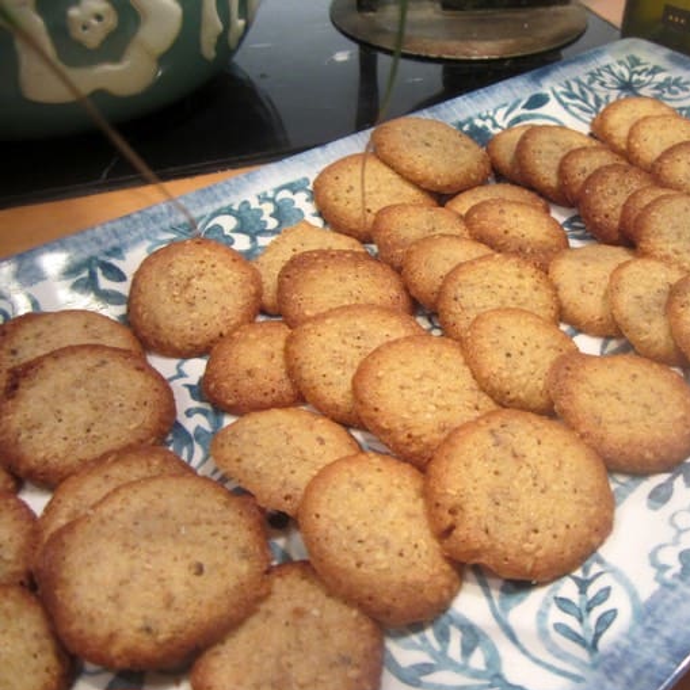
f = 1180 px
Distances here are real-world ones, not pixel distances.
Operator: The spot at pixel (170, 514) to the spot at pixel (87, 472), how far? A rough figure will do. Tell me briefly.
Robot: Straight line: 3 cm.
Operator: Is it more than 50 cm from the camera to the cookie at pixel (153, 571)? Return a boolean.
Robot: False
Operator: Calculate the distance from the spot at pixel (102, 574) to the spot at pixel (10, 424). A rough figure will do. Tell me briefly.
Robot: Around 7 cm.
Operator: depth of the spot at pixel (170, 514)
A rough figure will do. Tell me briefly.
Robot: It's about 30 cm away.
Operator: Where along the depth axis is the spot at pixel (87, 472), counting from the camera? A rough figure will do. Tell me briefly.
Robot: Depth: 32 cm.
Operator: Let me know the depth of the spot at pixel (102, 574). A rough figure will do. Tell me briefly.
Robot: 29 cm or so.
